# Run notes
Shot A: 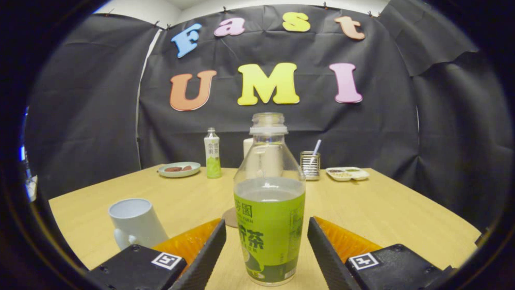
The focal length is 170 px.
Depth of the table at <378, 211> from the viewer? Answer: around 10.3 inches
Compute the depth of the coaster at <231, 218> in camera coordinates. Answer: around 12.4 inches
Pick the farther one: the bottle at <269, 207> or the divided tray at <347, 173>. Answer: the divided tray
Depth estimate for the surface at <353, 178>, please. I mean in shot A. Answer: around 19.3 inches
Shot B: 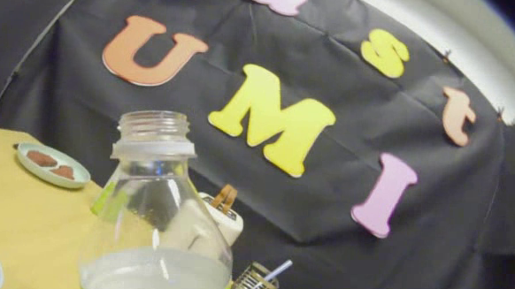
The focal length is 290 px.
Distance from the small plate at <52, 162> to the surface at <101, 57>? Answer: around 19.1 inches
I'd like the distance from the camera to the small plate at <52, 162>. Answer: around 23.2 inches
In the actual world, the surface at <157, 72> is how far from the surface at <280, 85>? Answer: around 15.3 inches
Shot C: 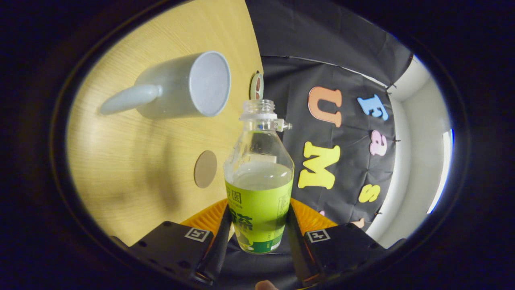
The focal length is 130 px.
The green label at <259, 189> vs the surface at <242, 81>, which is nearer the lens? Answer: the green label at <259, 189>
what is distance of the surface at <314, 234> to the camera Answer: around 2.5 inches
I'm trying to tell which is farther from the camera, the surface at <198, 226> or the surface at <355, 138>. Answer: the surface at <355, 138>
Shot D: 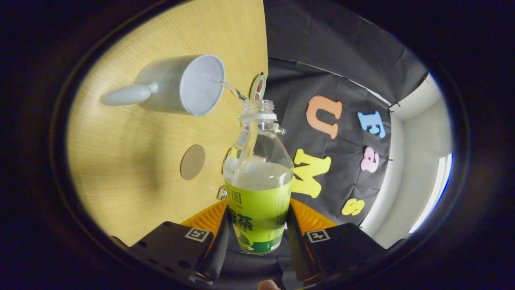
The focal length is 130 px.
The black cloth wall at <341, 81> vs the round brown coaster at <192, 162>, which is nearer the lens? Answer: the round brown coaster
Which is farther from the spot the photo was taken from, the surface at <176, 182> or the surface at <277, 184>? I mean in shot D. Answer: the surface at <176, 182>
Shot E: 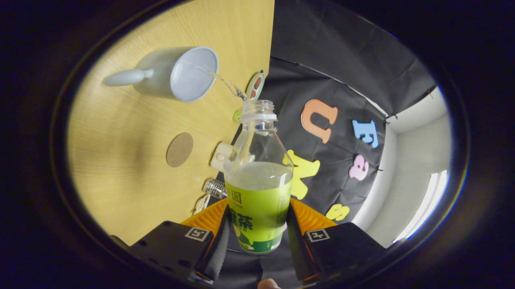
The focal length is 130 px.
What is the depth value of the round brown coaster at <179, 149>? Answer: around 13.4 inches
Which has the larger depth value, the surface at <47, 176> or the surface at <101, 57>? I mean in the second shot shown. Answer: the surface at <101, 57>
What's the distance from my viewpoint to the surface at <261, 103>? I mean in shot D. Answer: around 4.3 inches
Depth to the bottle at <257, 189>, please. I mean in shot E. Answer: around 3.8 inches
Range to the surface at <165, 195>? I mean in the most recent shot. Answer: around 12.3 inches
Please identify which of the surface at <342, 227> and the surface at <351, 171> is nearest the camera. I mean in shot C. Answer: the surface at <342, 227>
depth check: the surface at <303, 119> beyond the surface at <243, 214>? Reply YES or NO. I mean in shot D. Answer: YES
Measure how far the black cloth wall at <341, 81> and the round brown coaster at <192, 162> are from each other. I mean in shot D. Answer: around 48.3 inches
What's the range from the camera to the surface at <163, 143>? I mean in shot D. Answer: around 8.3 inches
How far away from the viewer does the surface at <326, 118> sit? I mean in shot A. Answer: around 31.0 inches
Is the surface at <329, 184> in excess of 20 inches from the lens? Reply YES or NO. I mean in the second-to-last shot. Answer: YES
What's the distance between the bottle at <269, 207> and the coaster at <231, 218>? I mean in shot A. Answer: around 9.8 inches
